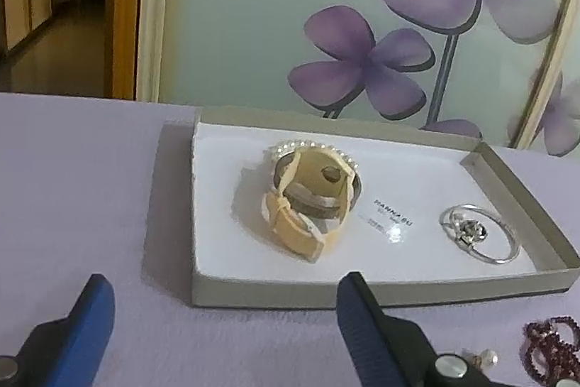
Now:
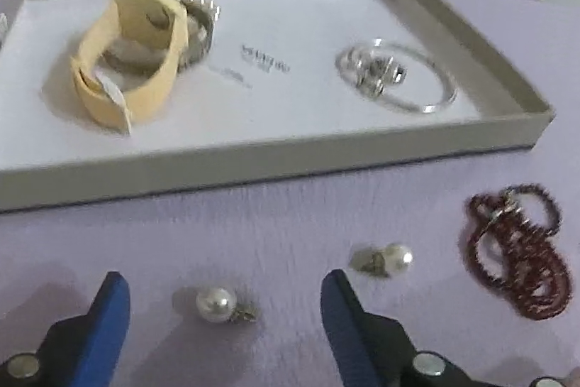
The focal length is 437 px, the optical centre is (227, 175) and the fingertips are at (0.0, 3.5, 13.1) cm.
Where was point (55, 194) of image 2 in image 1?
[267, 301]
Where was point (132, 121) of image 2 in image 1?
[321, 254]
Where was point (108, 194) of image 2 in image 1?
[301, 305]
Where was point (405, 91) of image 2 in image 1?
[486, 247]
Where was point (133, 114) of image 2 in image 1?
[322, 248]
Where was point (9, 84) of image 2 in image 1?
[205, 200]
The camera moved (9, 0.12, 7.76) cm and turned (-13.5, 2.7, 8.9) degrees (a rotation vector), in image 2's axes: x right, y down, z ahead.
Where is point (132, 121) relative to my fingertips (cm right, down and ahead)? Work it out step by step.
Same point in image 1: (321, 254)
Lens distortion: small
With the camera's turn undone = (321, 254) rotated by (13.5, -2.7, -8.9) degrees = (302, 137)
Shift in x = 302 - 132 = 170 px
Pixels from centre = 302 - 227 = 75 px
Depth = (focal length × move right - pixels from centre × move ahead) / shift = (437 × 9 - 75 × 7.76) / 170 = (3933 - 582) / 170 = 3351 / 170 = 19.7 cm
Right of the camera = (x - centre x) × depth / focal length = (132 - 227) × 19.7 / 437 = -4.3 cm
Down from the camera = (y - centre y) × depth / focal length = (121 - 175) × 19.7 / 437 = -2.4 cm
Offset = (right, down, depth) - fingertips = (-4.3, -2.4, 19.7) - (0.0, 3.5, 13.1) = (-4.3, -5.9, 6.6) cm
If I closed now, would that point be between the fingertips? no
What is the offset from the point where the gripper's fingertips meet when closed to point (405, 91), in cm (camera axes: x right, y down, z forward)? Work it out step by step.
Same point in image 1: (486, 247)
Lens distortion: too large to triangulate
Estimated depth ≈ 23.2 cm
Right of the camera ≈ 10.2 cm
Down from the camera ≈ -4.8 cm
Offset = (right, down, depth) - fingertips = (10.2, -4.8, 23.2) - (0.0, 3.5, 13.1) = (10.2, -8.3, 10.1) cm
If I closed now, would that point be between the fingertips? no
